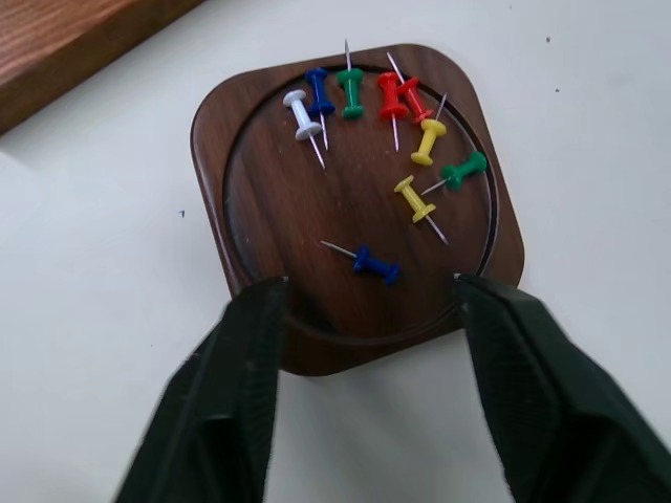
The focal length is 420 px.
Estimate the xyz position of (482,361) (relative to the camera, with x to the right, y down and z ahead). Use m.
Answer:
(0.032, 0.023, 0.087)

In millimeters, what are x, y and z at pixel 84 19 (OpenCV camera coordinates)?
(-70, -66, 116)

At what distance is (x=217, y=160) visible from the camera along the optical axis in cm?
12.0

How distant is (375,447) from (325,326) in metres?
0.038

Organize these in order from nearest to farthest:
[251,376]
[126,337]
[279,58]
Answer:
[251,376] < [126,337] < [279,58]

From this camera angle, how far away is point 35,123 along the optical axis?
12.3 cm

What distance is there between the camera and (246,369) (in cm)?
6.8

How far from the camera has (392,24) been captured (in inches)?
5.89

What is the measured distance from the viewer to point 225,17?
0.454 feet

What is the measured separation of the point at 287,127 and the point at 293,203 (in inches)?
0.96

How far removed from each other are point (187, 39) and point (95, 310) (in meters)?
0.091

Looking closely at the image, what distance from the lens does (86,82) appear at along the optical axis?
0.420 ft

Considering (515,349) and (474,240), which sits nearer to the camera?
(515,349)

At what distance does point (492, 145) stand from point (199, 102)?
0.098 metres

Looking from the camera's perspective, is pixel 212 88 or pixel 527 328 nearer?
pixel 527 328

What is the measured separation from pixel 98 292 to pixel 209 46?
3.41 inches

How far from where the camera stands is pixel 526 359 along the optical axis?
0.066 m

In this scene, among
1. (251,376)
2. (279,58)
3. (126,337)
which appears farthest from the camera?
(279,58)

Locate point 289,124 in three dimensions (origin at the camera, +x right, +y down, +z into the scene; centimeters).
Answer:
(-1.2, -4.0, 12.7)

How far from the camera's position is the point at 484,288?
0.288 feet

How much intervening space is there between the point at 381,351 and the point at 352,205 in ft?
0.146

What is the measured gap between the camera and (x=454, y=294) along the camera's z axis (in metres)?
0.129

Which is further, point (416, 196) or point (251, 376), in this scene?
point (416, 196)
